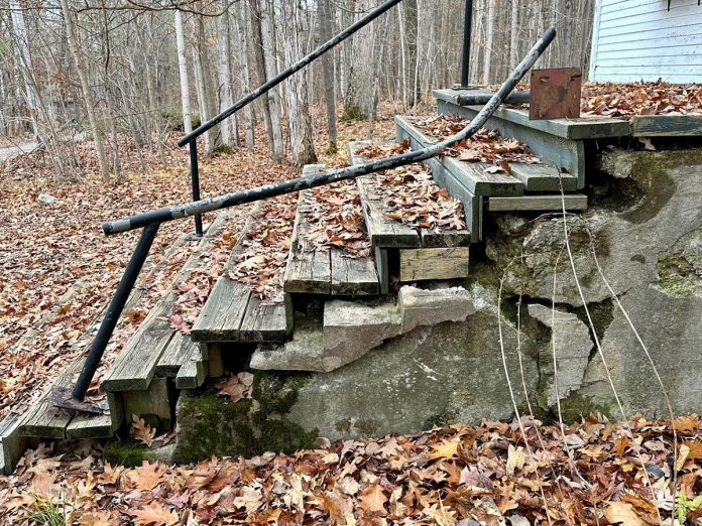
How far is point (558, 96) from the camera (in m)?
2.80
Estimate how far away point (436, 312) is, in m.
2.62
